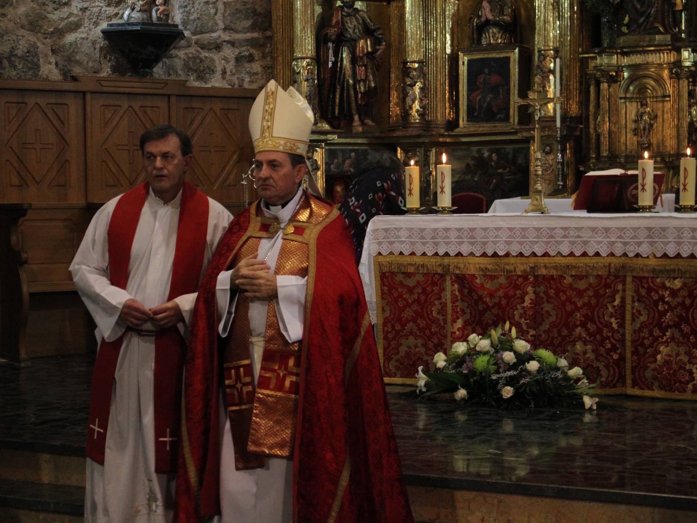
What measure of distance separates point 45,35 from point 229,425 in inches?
238

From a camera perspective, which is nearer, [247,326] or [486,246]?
[247,326]

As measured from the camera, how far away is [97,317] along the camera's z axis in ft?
11.6

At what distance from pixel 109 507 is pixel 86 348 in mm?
4527

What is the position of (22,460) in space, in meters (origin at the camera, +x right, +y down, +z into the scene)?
(-1.51, 0.92, 4.65)

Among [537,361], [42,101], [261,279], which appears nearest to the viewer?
[261,279]

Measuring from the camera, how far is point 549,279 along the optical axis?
217 inches

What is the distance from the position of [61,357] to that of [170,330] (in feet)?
14.4

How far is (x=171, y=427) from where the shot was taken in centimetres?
353

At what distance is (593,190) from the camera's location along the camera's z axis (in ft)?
19.6

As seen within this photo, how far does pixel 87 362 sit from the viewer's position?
7.30 meters

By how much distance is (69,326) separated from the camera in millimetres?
7813

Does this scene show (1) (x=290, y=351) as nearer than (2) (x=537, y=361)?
Yes

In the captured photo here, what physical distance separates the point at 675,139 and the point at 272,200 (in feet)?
19.2

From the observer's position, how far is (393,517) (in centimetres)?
330

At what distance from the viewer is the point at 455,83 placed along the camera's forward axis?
31.1ft

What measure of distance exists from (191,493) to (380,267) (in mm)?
2766

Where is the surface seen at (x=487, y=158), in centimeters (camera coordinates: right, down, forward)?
(129, -95, 932)

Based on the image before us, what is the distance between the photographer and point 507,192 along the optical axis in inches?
365

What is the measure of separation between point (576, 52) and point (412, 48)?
57.9 inches

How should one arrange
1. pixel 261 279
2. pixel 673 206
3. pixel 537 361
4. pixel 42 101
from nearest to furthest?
pixel 261 279
pixel 537 361
pixel 673 206
pixel 42 101

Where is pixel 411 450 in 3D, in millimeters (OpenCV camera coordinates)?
(270, 818, 4354)

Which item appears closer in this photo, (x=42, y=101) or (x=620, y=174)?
(x=620, y=174)
